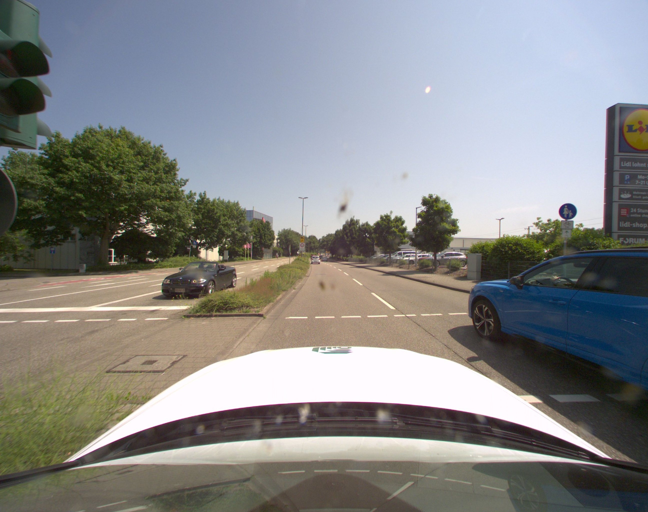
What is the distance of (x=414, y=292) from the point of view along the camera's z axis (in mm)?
9938

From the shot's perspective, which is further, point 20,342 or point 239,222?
point 239,222

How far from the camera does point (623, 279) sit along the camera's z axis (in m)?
2.50

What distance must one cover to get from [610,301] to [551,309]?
65 cm

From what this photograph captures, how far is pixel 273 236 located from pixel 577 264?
76.3 meters

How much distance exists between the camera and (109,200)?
24320mm

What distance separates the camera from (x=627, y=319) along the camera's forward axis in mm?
2328

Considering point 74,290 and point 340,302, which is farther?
point 74,290

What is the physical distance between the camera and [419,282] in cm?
1389

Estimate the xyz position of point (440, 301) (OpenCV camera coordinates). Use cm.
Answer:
(367, 152, 794)

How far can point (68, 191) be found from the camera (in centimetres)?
2107

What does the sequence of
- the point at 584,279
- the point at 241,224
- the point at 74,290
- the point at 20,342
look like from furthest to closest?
1. the point at 241,224
2. the point at 74,290
3. the point at 20,342
4. the point at 584,279

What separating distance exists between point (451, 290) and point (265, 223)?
226 ft

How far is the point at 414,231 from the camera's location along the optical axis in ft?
68.1

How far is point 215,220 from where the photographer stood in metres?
39.4

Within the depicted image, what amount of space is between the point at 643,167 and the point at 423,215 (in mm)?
10818

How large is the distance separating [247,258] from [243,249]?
2.71 m

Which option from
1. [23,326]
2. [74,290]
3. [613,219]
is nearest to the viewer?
[23,326]

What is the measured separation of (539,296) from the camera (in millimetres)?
3307

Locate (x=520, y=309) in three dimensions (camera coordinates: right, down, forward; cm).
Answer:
(284, 81, 360)

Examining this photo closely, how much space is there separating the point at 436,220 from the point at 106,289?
70.0 feet

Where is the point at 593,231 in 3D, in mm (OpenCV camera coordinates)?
(11031, -930, 10082)

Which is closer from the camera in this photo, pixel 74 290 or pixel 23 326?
pixel 23 326
